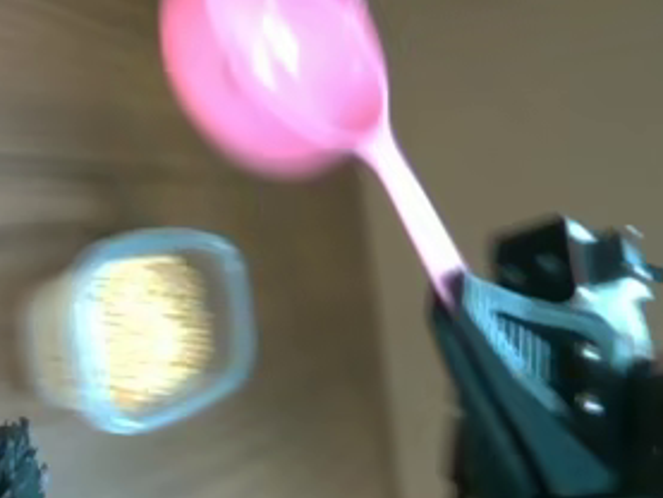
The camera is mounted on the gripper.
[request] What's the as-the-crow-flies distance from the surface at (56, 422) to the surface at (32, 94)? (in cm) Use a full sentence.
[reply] The straight-line distance between the surface at (56, 422) and the surface at (32, 94) is 21.3 cm.
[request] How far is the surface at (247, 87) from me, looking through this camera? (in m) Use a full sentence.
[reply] The range from the camera to the surface at (247, 87) is 0.209 m.
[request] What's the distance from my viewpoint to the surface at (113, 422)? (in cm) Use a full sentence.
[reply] The distance from the camera to the surface at (113, 422) is 46.7 cm.
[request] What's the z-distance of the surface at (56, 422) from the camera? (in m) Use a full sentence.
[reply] The distance between the lens and the surface at (56, 422) is 0.524 m.
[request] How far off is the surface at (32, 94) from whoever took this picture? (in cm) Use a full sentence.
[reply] The camera is separated from the surface at (32, 94) by 52.7 cm.
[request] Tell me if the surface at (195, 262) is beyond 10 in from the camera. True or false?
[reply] True.
